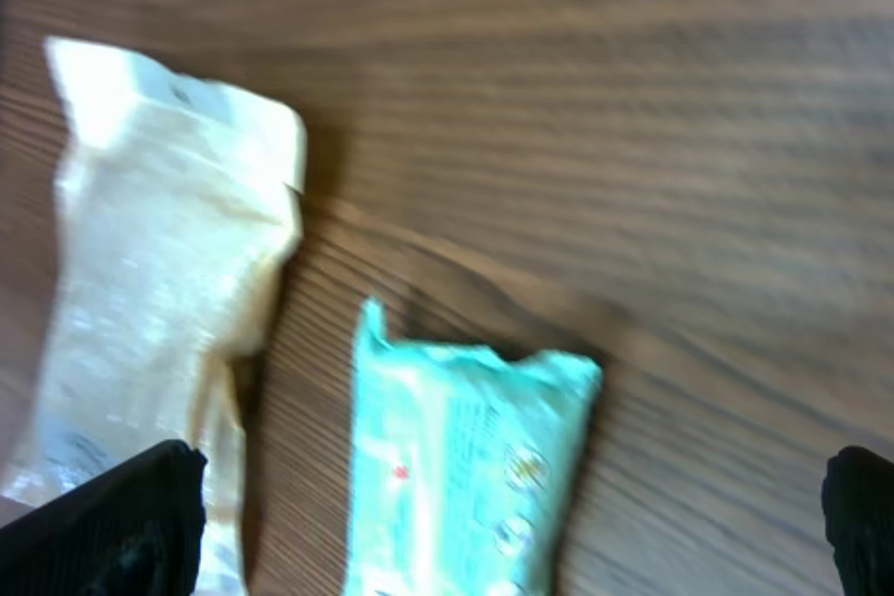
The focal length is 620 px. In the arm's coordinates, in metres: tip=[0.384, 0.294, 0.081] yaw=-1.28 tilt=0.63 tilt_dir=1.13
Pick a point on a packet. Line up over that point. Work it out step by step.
Packet: pixel (468, 421)
Where the gripper would land: (678, 371)
Error right in the picture ~ -0.053 m
Error up in the picture ~ -0.016 m
Picture right, in the arm's axes = (cos(yaw), sin(yaw)) = (cos(-1.28), sin(-1.28)) = (0.287, -0.958)
Picture up, in the arm's axes = (-sin(yaw), cos(yaw)) = (0.958, 0.287)
Move = error right * picture right + error up * picture up = -0.053 * (0.287, -0.958) + (-0.016) * (0.958, 0.287) = (-0.031, 0.046) m
Target = tip + move = (0.384, 0.294) + (-0.031, 0.046) = (0.353, 0.340) m
Distance to move = sqrt((-0.031)**2 + 0.046**2) = 0.055 m
Lined up before moving (within 0.02 m)? 0.055 >= 0.02, so no
